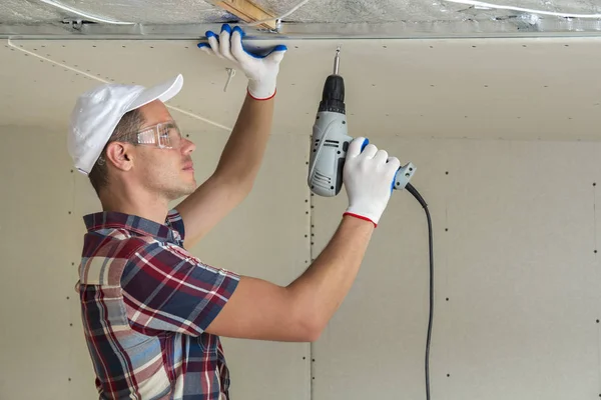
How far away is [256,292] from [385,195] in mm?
304

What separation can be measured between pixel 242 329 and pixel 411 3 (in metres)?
0.62

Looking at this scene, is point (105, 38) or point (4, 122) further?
point (4, 122)

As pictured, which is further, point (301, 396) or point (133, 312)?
point (301, 396)

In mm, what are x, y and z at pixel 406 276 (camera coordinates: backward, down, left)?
(-2592, 288, -398)

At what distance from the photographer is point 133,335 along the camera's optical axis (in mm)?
1168

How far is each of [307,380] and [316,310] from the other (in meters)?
1.60

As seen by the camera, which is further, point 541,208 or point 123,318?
point 541,208

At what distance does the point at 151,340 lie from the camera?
46.6 inches

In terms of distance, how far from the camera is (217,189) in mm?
1620

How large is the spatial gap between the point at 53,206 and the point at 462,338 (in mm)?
1705

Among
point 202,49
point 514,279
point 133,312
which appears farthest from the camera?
point 514,279

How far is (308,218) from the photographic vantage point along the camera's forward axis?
105 inches

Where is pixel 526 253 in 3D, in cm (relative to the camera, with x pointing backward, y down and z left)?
(-250, 19, -82)

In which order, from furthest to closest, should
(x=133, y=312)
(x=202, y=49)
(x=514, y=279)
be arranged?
(x=514, y=279) > (x=202, y=49) > (x=133, y=312)

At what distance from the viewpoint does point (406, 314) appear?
2590 millimetres

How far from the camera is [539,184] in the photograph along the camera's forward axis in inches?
98.8

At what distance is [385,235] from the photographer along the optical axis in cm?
262

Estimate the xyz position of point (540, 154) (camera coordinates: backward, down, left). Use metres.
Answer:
(-2.51, -0.17, -0.87)

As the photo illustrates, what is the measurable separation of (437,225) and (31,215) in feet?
5.38

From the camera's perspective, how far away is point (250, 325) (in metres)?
1.14

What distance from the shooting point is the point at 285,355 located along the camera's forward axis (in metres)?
2.67

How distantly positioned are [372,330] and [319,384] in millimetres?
295
